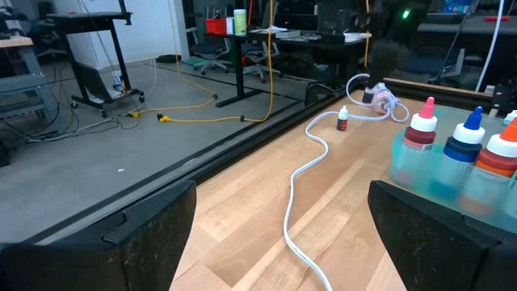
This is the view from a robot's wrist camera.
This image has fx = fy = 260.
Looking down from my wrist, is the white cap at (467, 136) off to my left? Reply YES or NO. NO
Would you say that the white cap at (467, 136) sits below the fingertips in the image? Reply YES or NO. NO
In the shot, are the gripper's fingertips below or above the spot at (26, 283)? above
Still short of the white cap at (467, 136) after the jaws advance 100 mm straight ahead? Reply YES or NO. YES
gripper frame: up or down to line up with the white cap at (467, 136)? down
